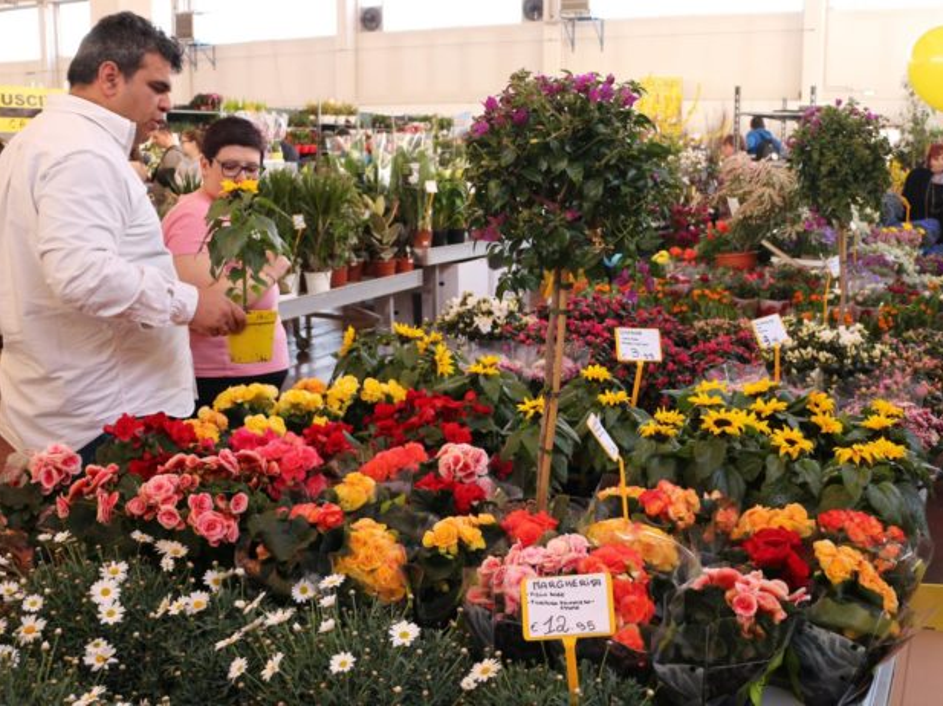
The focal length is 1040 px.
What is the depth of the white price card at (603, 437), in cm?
191.5
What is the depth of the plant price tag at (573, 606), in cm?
130.2
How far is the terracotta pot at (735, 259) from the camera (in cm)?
528.9
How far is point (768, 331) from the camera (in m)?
2.98
